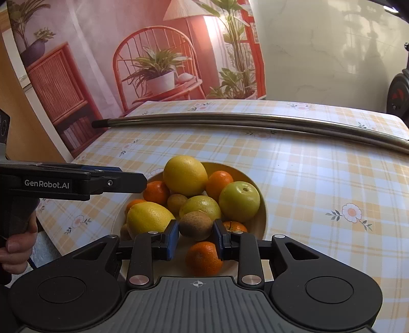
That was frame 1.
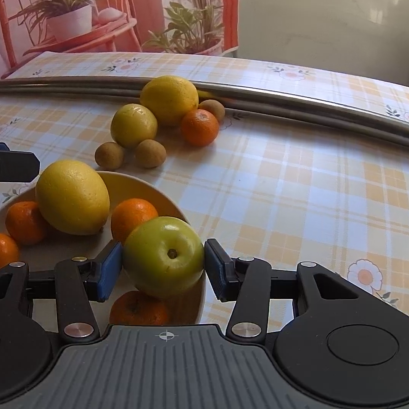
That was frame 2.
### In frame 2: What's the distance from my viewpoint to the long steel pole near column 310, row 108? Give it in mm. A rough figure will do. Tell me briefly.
Somewhere near 266 mm.

